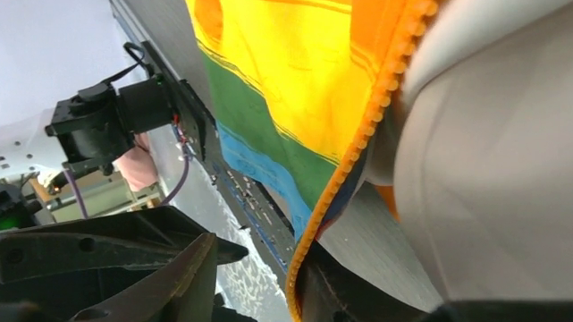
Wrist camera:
### Right or left: which way to slide the gripper toward the orange zipper teeth?
right

### From this vantage point, how far off is the orange zipper teeth? I need it in centimetres.
6.5

